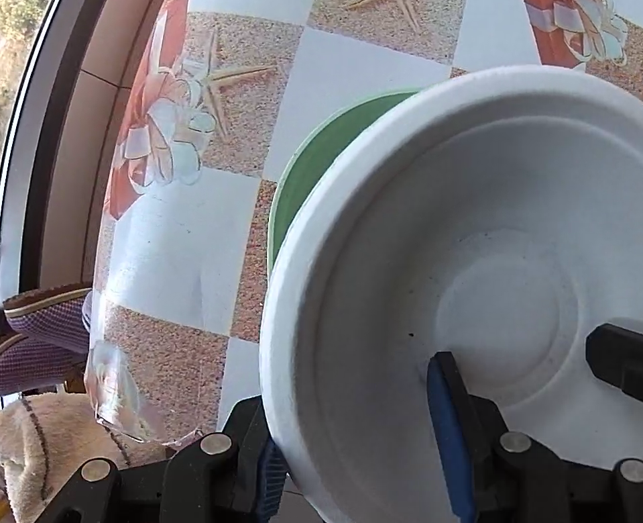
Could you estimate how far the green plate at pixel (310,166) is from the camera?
13.8 cm.
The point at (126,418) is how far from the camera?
16.6 cm.
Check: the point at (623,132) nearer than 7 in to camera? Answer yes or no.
Yes.
